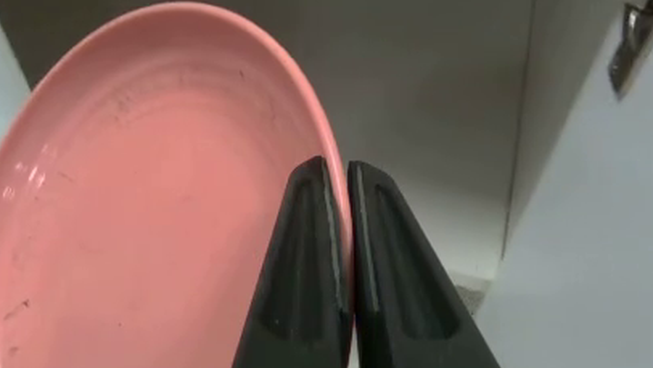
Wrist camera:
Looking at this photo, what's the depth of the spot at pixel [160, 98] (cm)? 18.2 centimetres
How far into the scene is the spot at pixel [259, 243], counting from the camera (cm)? 15.4 centimetres
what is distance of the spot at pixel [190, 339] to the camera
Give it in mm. 162 millimetres
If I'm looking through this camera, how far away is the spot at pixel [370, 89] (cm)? 54.9 centimetres
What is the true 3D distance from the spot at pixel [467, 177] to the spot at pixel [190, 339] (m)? 0.341 metres
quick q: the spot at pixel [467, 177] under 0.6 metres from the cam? yes
